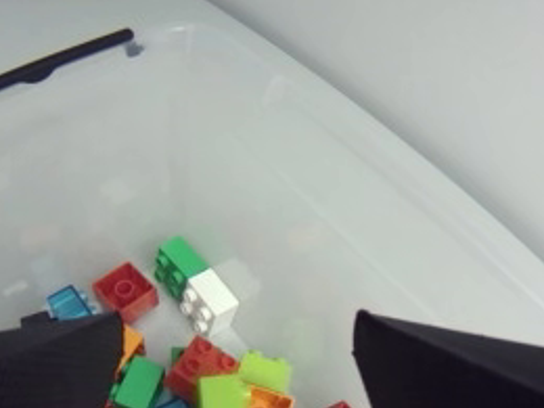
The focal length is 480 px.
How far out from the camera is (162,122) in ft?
0.856

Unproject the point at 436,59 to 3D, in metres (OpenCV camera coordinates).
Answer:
(0.162, -0.141, 0.433)

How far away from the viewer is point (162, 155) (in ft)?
0.906

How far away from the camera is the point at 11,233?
0.227m

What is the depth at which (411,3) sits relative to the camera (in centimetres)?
42.2

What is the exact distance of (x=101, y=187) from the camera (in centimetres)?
25.7

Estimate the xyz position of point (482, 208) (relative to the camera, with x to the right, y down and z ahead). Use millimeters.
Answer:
(214, 5, 452)

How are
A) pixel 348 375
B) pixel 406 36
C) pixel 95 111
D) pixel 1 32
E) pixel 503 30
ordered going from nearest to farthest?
pixel 95 111
pixel 348 375
pixel 503 30
pixel 406 36
pixel 1 32

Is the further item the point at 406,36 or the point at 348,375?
the point at 406,36

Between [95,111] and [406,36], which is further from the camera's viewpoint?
[406,36]

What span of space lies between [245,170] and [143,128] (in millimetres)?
62

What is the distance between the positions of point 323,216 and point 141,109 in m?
0.112

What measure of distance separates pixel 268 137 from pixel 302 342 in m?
0.120

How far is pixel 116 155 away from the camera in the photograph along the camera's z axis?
251 millimetres

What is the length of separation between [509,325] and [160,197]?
0.707ft

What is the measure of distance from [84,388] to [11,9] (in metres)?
0.645

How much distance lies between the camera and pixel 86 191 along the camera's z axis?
0.824 ft

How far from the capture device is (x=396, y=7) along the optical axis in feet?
1.435

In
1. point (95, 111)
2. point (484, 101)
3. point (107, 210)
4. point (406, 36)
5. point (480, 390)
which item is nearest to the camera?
point (480, 390)

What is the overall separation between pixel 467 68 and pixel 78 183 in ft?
1.167

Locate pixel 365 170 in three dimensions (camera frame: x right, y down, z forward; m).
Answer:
(0.039, -0.014, 0.195)

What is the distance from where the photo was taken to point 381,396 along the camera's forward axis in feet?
0.303

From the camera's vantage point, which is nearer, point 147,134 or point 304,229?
point 304,229
